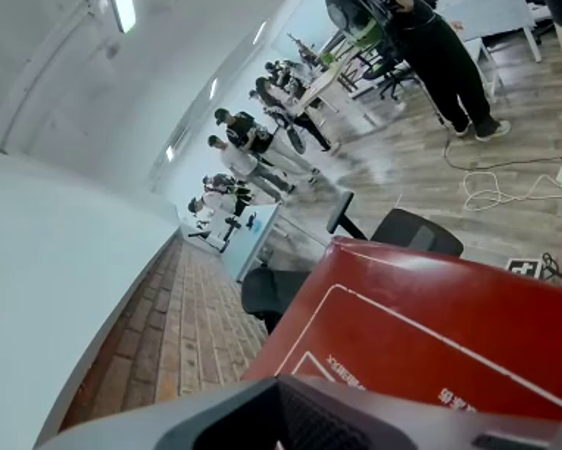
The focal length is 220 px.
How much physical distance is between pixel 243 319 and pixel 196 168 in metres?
3.129

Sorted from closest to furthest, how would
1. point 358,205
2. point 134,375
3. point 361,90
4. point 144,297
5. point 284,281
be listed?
point 134,375 < point 144,297 < point 284,281 < point 358,205 < point 361,90

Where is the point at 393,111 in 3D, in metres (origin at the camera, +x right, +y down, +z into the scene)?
(1.354, -1.428, 2.483)

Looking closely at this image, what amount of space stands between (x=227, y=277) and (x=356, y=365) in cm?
199.5

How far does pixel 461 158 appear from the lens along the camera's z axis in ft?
4.733

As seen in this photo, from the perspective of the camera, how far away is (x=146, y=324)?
57.6cm

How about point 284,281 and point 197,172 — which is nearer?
point 284,281

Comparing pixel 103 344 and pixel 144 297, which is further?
pixel 144 297

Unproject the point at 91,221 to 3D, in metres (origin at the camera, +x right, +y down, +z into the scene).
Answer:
(-0.817, -0.048, 0.791)

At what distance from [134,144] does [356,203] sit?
301.2 cm

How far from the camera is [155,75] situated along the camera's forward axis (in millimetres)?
2658

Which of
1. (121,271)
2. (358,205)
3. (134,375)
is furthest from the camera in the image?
(358,205)

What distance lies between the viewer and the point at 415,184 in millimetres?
1706

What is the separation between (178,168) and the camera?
349.2 centimetres

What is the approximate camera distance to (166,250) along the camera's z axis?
169.9 cm

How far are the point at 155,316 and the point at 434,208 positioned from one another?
1.796 m

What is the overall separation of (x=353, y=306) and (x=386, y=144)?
2597mm

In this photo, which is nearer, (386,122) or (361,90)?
(386,122)

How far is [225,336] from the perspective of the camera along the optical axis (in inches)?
31.52

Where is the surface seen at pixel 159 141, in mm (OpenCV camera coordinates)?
(-1723, -1252, 2941)

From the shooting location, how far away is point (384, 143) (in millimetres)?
2314

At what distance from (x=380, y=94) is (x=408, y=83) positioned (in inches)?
18.10

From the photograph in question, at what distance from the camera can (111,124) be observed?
8.251 ft
